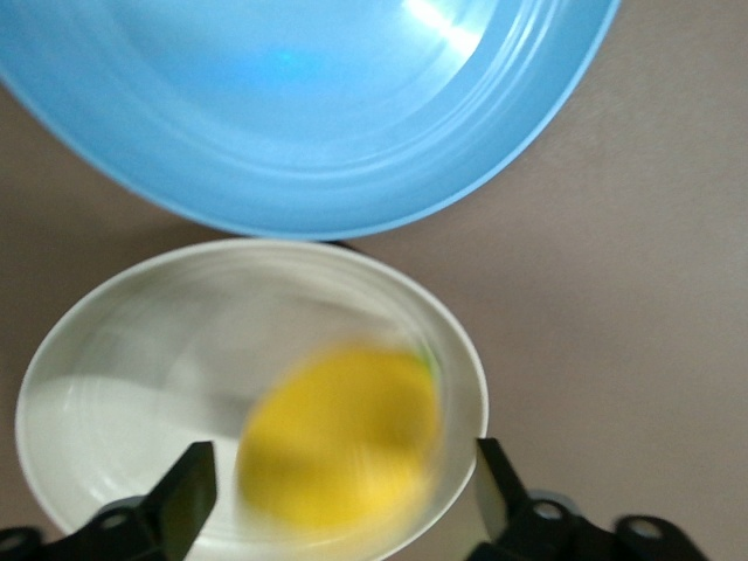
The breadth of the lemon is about 89mm.
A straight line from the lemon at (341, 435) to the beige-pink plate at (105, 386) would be 102mm long.
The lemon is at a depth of 194mm.
